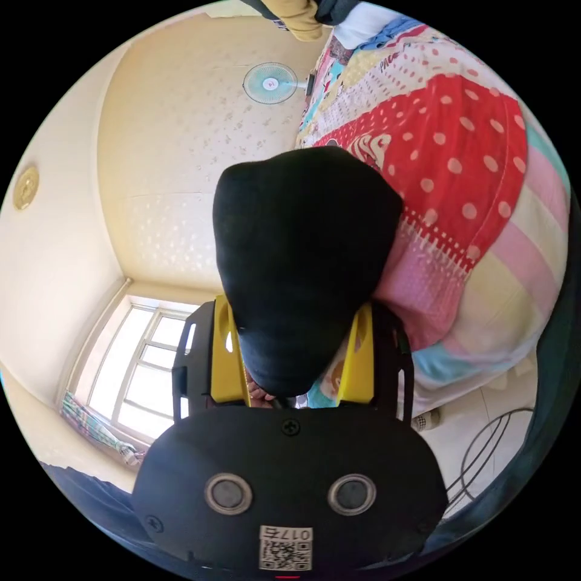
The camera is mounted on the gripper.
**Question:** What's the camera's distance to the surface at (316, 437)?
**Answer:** Approximately 1.6 inches

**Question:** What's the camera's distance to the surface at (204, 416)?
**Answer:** Approximately 1.7 inches

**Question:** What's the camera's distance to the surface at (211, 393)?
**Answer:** Approximately 2.3 inches

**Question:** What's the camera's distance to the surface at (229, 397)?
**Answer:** Approximately 2.3 inches

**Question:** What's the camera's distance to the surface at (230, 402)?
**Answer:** Approximately 2.2 inches

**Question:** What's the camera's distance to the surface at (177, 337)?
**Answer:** Approximately 77.2 inches

